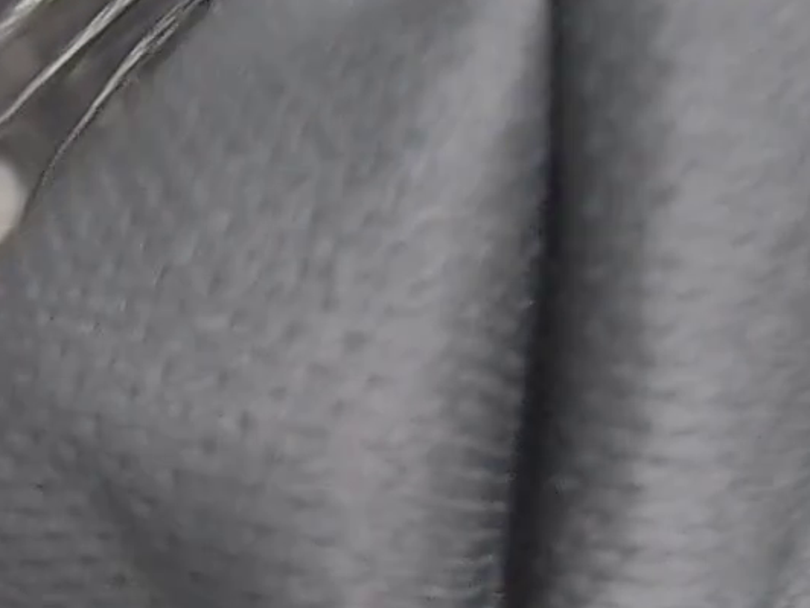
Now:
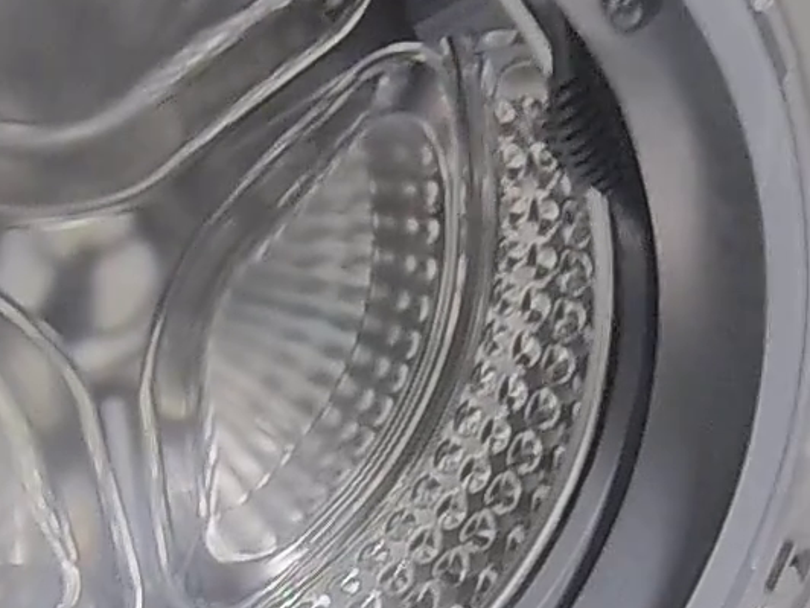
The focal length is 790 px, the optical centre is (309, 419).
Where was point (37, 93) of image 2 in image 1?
out of view
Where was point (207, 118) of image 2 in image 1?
[53, 50]
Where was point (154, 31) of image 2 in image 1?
out of view
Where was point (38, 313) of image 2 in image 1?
out of view
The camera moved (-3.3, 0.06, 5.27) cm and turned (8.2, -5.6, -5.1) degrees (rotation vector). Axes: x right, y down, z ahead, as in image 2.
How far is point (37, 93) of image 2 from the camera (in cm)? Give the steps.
Same point in image 1: out of view, so can't triangulate
Depth ≈ 36.7 cm
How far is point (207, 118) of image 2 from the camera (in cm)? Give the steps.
Same point in image 1: (53, 50)
Lens distortion: too large to triangulate
Depth ≈ 40.1 cm
